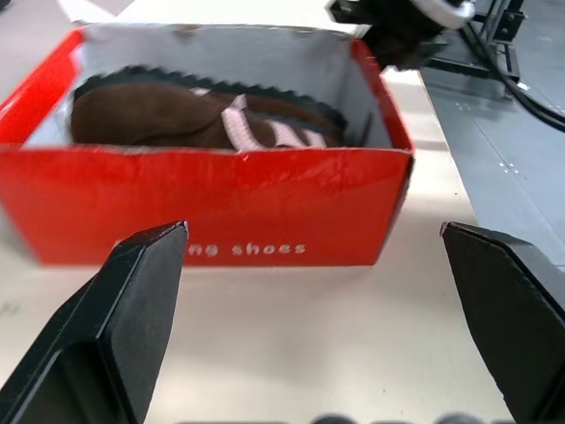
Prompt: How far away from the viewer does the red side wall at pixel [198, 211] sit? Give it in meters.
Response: 0.17 meters.

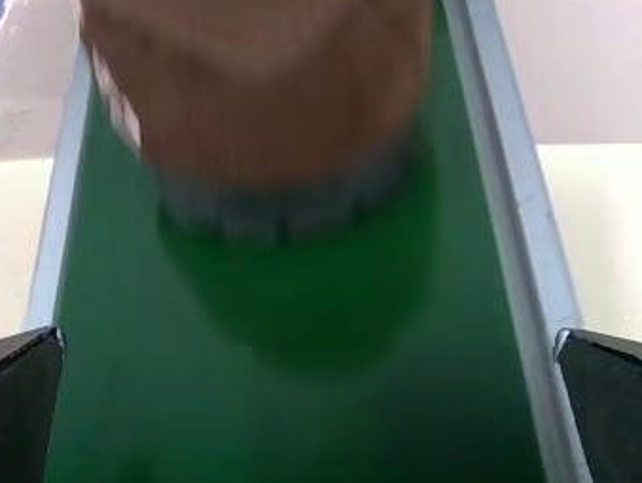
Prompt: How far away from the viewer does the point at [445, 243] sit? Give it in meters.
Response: 0.13 meters.

